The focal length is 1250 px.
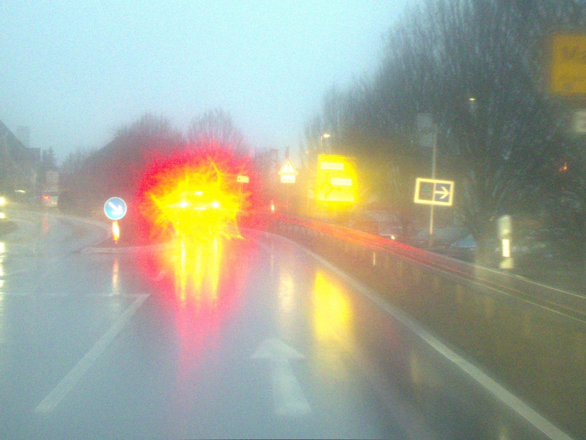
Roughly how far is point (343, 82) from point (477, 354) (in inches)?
1334

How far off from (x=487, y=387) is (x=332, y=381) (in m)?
36.1

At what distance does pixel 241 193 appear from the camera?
2527 inches

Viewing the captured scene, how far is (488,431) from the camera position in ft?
42.4

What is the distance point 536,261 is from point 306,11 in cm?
3444

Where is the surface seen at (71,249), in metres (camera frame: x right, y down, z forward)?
(-5.81, 0.77, 32.92)

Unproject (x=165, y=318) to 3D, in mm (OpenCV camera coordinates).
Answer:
(-3378, 2602, 33261)

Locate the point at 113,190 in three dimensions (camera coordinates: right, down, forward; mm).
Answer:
(-4755, -767, 33242)

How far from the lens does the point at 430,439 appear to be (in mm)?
24472

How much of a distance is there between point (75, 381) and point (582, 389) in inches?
162

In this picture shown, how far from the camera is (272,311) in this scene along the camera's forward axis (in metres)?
53.5

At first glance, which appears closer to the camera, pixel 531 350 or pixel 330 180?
pixel 531 350

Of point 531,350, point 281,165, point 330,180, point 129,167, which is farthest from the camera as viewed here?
point 281,165

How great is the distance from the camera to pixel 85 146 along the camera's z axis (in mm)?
33023

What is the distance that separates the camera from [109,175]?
33.2m

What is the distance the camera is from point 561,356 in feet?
41.1

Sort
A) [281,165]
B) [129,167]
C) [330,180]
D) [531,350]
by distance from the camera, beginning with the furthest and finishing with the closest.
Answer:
[281,165]
[330,180]
[129,167]
[531,350]

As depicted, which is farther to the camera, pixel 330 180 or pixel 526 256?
pixel 330 180

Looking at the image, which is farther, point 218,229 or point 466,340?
point 218,229

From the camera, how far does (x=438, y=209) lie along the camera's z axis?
80.4 ft

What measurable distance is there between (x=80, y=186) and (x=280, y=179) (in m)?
21.2

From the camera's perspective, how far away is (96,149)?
109ft

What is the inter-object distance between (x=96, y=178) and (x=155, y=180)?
5377 mm
